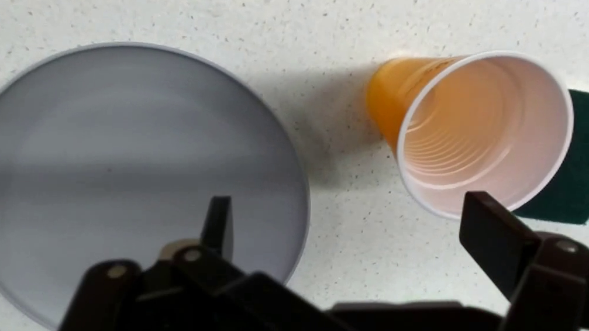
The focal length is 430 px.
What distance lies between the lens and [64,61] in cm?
28.2

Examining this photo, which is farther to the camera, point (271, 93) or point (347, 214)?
point (347, 214)

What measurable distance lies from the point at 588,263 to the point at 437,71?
127mm

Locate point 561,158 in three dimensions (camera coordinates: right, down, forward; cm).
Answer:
(14.0, -0.4, 23.5)

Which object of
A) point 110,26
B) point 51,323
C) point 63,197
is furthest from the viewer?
point 51,323

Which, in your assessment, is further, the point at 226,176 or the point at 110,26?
the point at 226,176

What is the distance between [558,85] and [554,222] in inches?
8.93

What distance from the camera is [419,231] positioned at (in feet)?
1.262

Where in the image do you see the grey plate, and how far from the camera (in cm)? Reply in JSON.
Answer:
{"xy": [123, 150], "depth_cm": 31.7}

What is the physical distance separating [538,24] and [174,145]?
0.949 feet

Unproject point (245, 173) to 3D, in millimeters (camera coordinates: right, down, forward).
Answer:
(-39, 6, 337)

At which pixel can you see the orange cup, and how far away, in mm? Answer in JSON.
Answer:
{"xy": [479, 139], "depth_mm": 287}

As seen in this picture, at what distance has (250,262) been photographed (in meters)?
0.363

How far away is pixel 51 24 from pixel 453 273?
0.389 m

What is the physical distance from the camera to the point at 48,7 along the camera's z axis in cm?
27.9

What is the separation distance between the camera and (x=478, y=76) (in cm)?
27.6

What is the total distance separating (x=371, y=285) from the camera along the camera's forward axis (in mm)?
399

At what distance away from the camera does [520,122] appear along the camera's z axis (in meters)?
0.257

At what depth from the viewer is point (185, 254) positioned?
110mm
